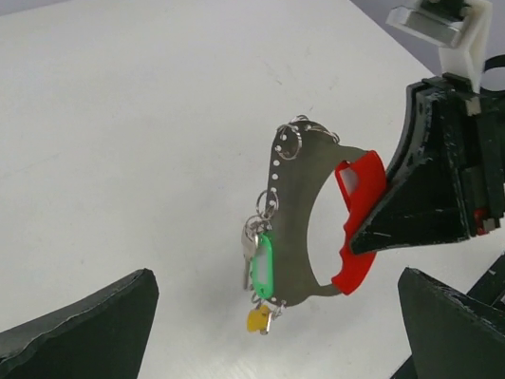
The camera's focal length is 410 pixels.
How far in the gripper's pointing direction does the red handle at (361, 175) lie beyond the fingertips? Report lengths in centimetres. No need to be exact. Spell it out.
Twelve centimetres

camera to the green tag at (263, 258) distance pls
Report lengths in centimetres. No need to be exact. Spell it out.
Thirty centimetres

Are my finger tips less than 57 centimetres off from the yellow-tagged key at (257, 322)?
Yes

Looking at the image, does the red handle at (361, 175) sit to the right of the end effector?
Yes

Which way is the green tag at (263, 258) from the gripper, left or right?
Left

